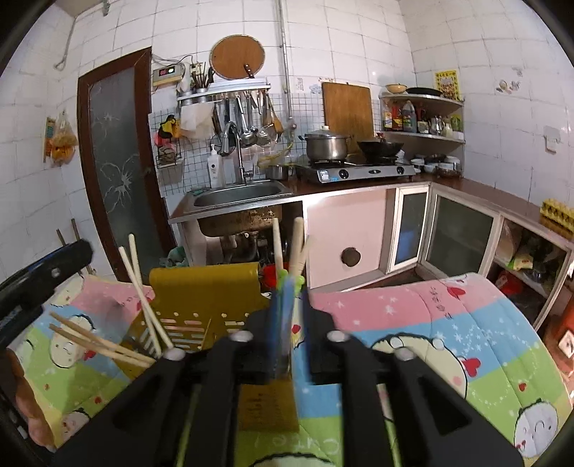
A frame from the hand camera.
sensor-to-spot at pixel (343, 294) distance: 36.4 cm
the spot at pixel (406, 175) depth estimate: 121.4 cm
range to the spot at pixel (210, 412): 4.3 cm
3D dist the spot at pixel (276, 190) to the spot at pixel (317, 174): 22.5 cm
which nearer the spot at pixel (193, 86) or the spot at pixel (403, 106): The spot at pixel (193, 86)
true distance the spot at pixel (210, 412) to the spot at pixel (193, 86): 152.8 cm
